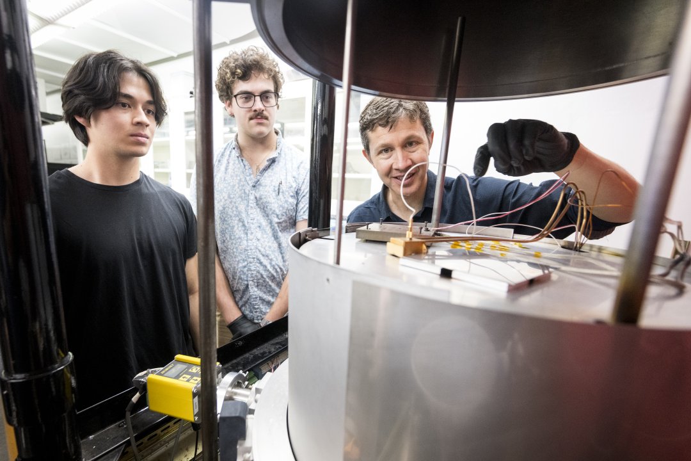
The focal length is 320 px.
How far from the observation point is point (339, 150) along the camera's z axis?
0.95 ft

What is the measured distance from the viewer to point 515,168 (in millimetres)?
589

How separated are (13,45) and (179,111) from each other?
3.28 m

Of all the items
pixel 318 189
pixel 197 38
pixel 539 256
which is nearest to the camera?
pixel 197 38

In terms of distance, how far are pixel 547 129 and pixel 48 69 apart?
528 cm

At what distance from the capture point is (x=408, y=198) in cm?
122

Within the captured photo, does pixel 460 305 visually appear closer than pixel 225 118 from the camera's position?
Yes

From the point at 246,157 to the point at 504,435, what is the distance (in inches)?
56.2

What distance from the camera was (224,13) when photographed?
81.7 inches

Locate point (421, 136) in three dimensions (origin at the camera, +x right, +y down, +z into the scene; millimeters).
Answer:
(258, -321, 1075)

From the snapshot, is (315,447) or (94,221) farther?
(94,221)

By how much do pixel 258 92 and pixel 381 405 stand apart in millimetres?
1348

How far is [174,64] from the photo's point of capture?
312 centimetres

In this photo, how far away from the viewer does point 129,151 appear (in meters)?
1.00

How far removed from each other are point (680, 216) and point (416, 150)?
0.96 metres

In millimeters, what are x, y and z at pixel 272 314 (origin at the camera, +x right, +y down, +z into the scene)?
(-294, 335, 1268)

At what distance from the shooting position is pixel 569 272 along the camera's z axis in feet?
1.10

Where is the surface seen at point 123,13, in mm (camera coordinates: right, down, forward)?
(-1557, -1525, 2219)

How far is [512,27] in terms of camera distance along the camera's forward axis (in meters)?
0.50

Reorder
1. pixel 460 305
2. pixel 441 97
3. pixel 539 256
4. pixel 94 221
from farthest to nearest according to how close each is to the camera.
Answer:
pixel 94 221, pixel 441 97, pixel 539 256, pixel 460 305

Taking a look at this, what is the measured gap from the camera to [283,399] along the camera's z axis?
418 millimetres

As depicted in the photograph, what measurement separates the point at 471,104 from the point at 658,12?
1.33 metres
